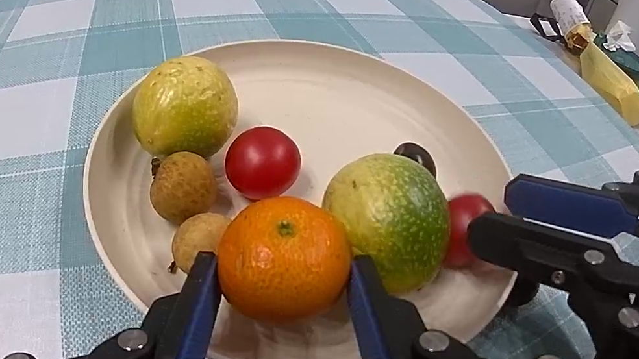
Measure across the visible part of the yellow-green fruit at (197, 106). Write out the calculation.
True size ≈ 4.5 cm
Endpoints: (133, 105), (237, 107)
Size in pixels = √((237 − 133)² + (107 − 105)²) = 104 px
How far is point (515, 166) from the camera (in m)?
0.23
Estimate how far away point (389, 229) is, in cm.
12.3
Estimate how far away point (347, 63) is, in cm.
23.9
